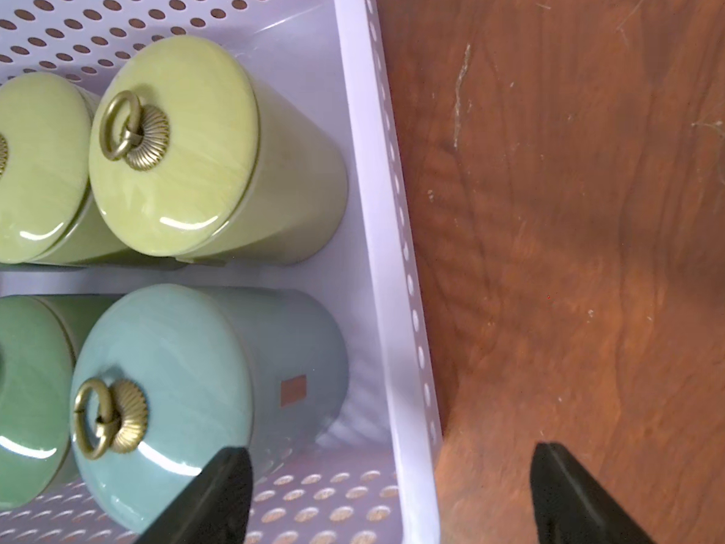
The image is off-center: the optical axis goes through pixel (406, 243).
Could you work out the 3D offset from the gripper's fingertips to the green jar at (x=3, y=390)? Three numbers please, in cm, along the camera axes: x right, y down, z forward.
Answer:
(-15.3, 0.5, 6.5)
